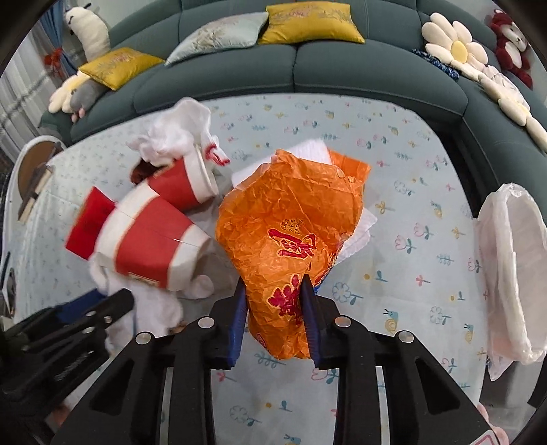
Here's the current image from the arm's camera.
Prompt: How far does the surface at [130, 92] lie from the point of view of this shot in cm? Round it.
Response: ~66 centimetres

Prompt: How far away does the surface at [386, 322] sit from the point where this was shot in cm? Round it.
Response: ~15 centimetres

Prompt: Check if the surface at [223, 348] is closer to camera than the surface at [110, 252]. Yes or no?
Response: yes

Prompt: how much deeper in the frame is the surface at [183, 206] than the surface at [183, 295]
Answer in cm. Round it.
Response: ~3 centimetres

Prompt: What's the camera's distance to the surface at [304, 317] in cm? Round it.
Response: ~10 centimetres

Prompt: If you stretched a string from the surface at [130, 92] straight to the surface at [110, 252], how long would it be in cm? Round it.
Response: ~101 centimetres

